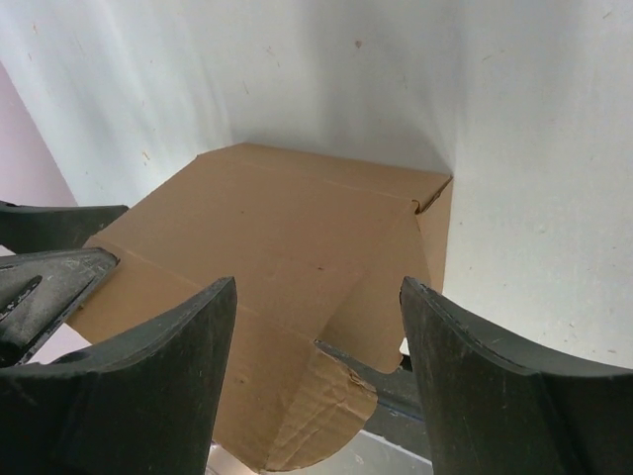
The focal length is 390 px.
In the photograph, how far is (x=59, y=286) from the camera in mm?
210

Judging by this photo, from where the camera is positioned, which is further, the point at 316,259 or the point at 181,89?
the point at 181,89

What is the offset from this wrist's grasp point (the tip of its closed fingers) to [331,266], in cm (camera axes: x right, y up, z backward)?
(0.9, 0.1, -3.0)

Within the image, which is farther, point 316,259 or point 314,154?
point 314,154

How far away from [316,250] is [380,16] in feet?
0.470

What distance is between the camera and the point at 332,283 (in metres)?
0.172

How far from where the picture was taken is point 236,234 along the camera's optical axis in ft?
0.702

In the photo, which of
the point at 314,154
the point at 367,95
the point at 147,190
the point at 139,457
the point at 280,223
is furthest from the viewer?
the point at 147,190

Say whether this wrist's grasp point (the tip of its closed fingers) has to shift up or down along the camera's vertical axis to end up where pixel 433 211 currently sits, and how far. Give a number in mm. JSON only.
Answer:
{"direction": "up", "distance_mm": 29}

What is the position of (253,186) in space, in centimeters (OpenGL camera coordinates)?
(-3.9, 2.9, -24.5)

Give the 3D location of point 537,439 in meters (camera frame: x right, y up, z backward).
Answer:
(0.035, -0.033, -0.060)

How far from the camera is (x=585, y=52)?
0.178m

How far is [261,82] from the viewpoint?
0.985ft

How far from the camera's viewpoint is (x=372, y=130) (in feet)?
0.864

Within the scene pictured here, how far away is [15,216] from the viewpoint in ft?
0.891

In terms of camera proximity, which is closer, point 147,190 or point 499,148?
point 499,148

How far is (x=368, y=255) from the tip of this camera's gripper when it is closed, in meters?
0.040

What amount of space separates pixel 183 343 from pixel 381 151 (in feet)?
0.677

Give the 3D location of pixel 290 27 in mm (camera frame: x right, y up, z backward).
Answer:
(-17, 138, -262)

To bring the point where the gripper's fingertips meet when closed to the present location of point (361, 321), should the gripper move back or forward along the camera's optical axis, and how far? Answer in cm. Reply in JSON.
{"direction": "forward", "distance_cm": 3.1}

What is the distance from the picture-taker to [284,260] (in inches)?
7.46

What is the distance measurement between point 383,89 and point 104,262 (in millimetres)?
195

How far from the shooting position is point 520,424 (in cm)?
6.1

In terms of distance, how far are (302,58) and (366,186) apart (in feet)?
0.366

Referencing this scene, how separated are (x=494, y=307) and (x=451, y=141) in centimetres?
12.1

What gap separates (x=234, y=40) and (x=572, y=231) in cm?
26.4

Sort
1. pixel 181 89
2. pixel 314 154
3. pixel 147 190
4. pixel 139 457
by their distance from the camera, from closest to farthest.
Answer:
1. pixel 139 457
2. pixel 314 154
3. pixel 181 89
4. pixel 147 190
